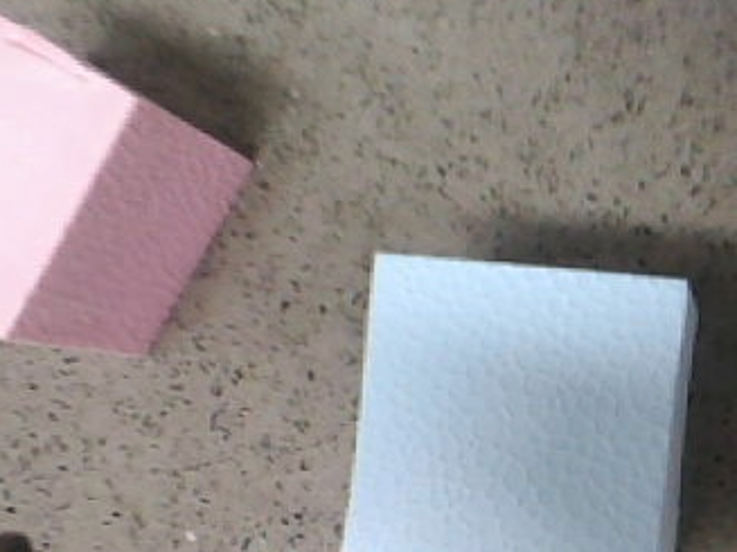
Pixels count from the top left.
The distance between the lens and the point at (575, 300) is 200mm.
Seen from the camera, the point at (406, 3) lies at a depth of 287mm.
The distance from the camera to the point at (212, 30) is 303mm.
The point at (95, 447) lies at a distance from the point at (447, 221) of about 112mm.
